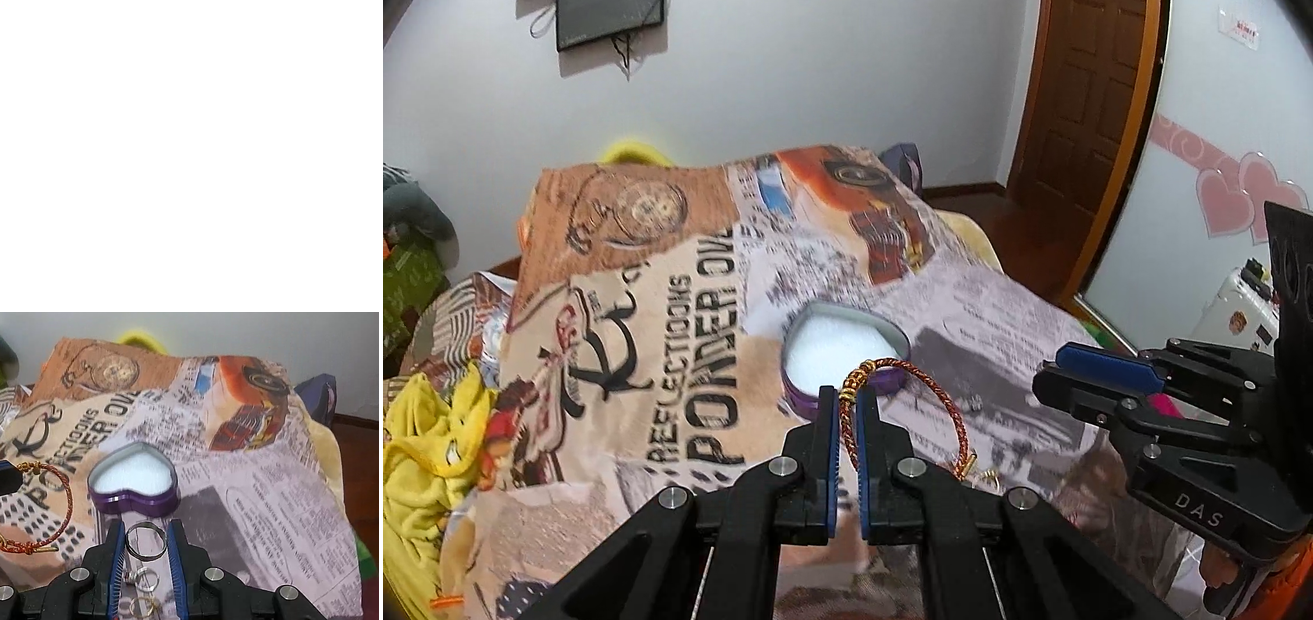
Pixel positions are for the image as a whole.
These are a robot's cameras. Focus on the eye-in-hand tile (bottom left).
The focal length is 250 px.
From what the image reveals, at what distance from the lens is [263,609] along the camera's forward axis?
66mm

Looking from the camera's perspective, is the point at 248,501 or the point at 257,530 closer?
the point at 257,530

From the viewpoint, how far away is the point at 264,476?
0.305 metres

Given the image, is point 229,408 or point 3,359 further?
point 3,359

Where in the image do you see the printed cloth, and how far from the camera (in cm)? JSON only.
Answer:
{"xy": [270, 491], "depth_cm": 28.5}

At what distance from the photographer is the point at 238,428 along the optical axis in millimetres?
410

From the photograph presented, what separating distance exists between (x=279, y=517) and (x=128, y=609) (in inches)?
7.04

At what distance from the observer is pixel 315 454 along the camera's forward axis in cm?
41.2

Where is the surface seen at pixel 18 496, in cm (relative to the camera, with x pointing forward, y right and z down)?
(24.1, -20.1, 3.7)

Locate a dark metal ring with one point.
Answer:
(146,541)

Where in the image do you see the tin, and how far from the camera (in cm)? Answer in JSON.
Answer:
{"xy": [134, 505], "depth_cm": 25.8}

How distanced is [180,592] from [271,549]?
177 millimetres

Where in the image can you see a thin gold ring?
[144,604]

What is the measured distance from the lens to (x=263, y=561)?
0.702 feet

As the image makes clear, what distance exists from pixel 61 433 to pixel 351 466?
1550mm

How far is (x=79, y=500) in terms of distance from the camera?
27.3cm

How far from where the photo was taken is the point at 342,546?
8.97 inches

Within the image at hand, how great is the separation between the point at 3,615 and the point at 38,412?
595 millimetres

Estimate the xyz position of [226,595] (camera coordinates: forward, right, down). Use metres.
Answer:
(0.067, 0.013, 0.039)

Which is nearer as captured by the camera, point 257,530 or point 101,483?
point 257,530

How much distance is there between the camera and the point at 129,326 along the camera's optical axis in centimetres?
123.7

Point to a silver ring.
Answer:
[148,580]
